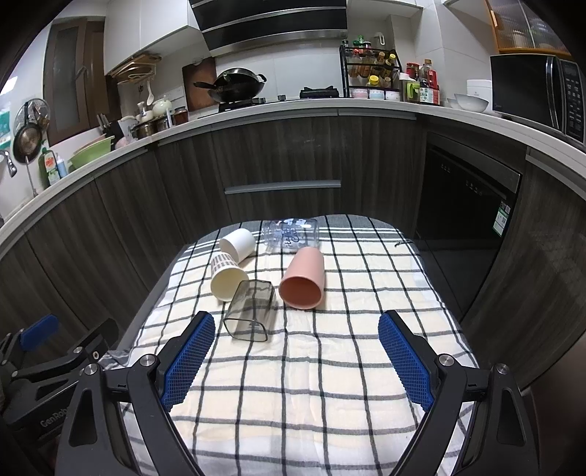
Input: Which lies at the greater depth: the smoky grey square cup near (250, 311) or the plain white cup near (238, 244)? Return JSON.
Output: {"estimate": "plain white cup"}
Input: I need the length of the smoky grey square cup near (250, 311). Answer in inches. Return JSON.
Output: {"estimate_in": 4.2}
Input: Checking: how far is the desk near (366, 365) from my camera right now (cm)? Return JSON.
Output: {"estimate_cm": 28.8}
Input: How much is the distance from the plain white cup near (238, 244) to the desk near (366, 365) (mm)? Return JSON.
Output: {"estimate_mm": 351}
